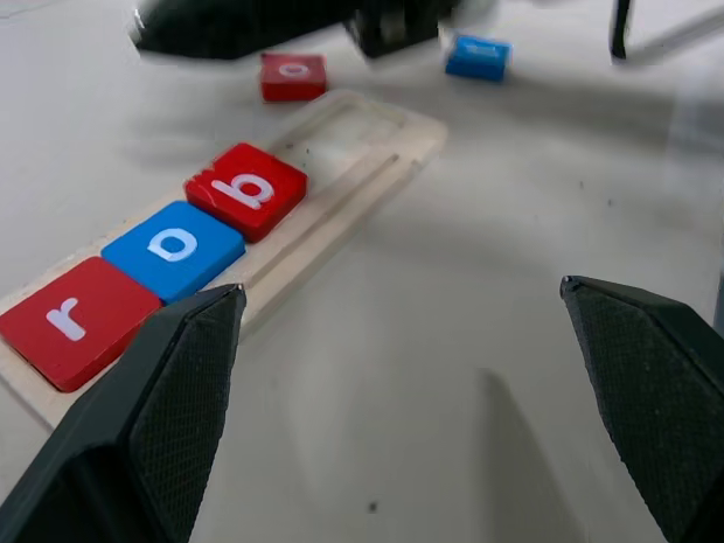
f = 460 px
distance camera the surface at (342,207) Estimated at 15.9 centimeters.
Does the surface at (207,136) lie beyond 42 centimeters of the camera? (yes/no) No
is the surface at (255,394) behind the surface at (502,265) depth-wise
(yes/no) No
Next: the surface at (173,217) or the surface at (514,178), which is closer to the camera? The surface at (173,217) is in front.
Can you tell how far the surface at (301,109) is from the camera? Maybe 20.3 centimeters.
